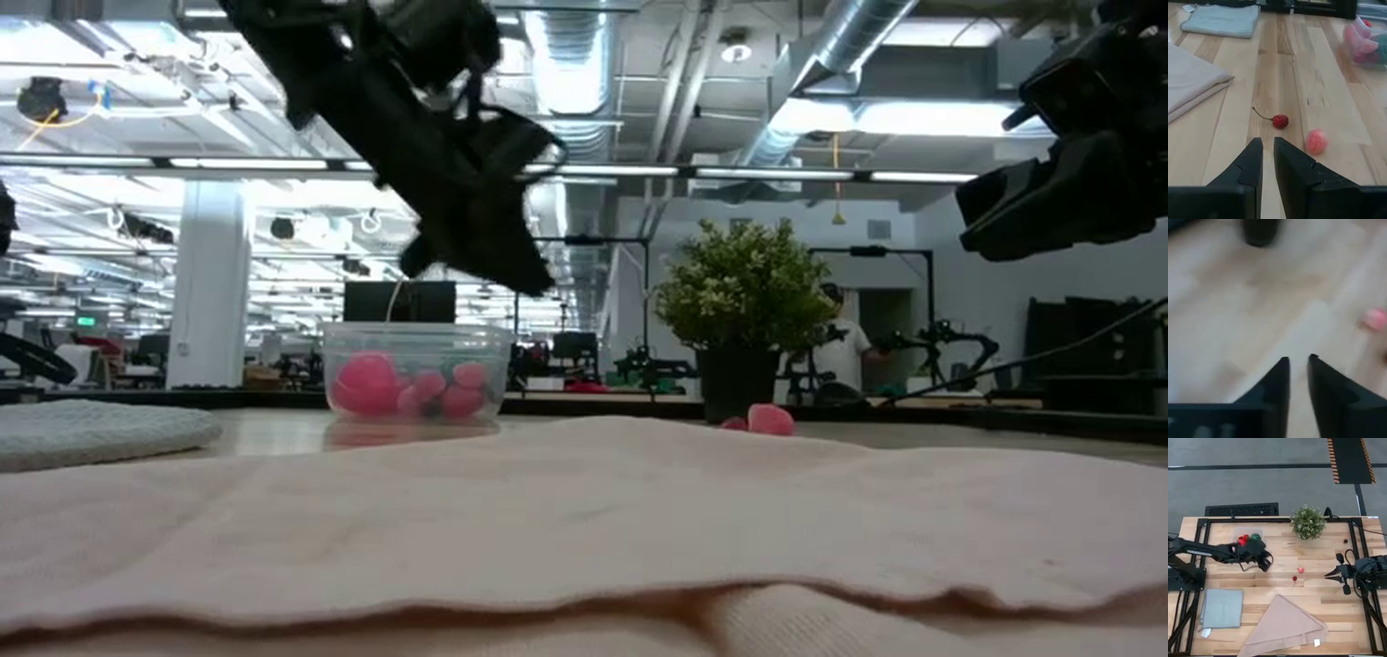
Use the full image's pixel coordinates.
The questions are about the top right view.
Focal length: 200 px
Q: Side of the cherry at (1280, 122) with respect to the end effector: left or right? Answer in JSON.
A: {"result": "right"}
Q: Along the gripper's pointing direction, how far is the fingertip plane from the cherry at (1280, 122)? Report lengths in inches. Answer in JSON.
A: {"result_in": 6.1}
